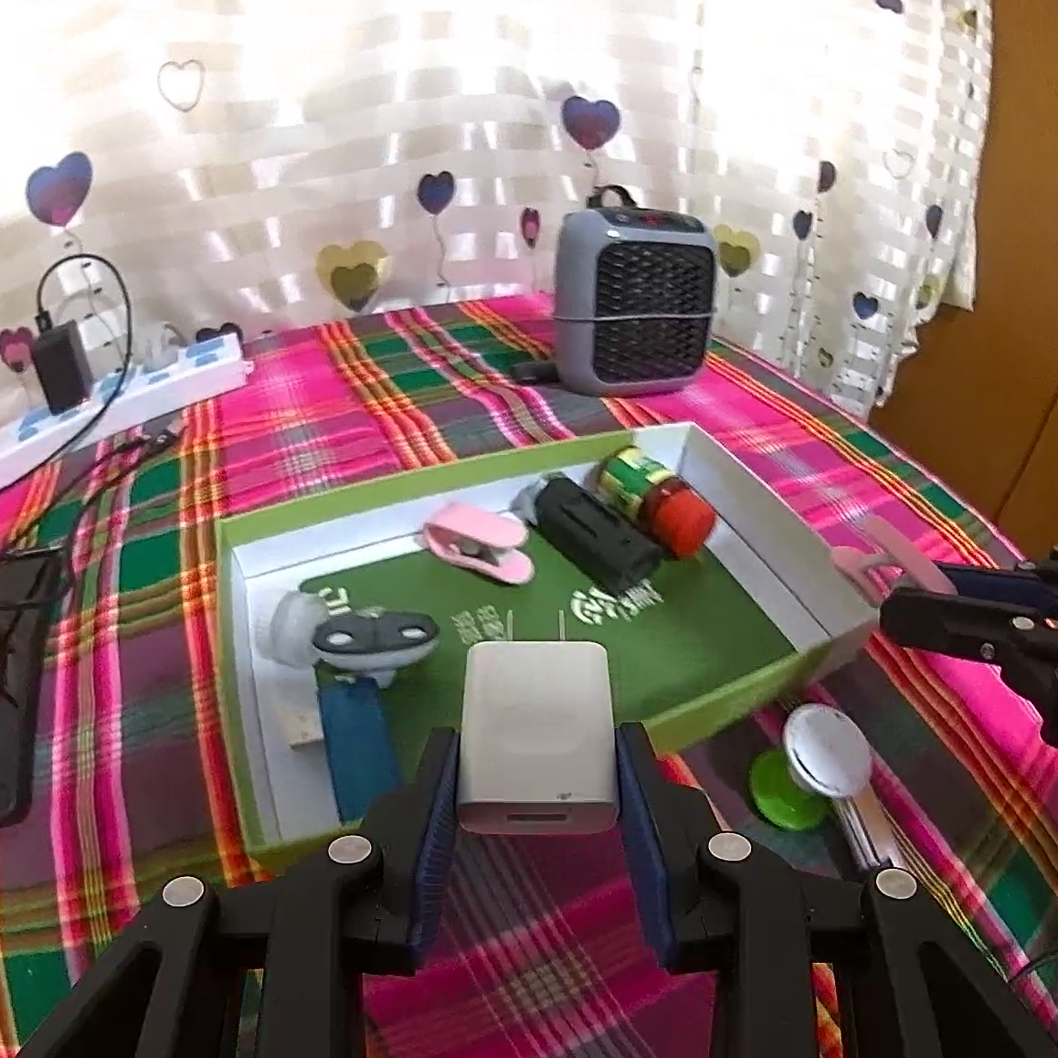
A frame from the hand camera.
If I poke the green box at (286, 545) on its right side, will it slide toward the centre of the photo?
No
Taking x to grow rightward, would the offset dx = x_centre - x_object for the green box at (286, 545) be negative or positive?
Positive
